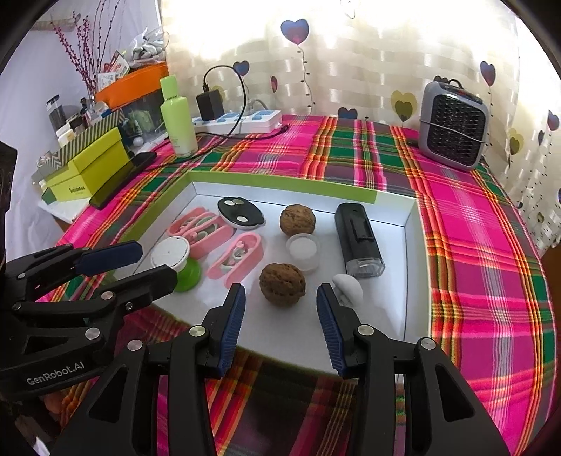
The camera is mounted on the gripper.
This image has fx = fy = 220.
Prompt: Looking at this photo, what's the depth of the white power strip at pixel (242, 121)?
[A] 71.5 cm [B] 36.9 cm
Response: B

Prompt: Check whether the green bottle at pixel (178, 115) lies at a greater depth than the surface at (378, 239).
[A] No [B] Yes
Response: B

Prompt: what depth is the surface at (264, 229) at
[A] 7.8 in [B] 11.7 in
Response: A

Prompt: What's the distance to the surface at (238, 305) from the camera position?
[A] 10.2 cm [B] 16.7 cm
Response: A

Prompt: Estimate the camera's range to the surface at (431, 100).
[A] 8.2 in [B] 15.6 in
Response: A

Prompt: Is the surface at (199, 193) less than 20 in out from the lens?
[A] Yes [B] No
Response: A

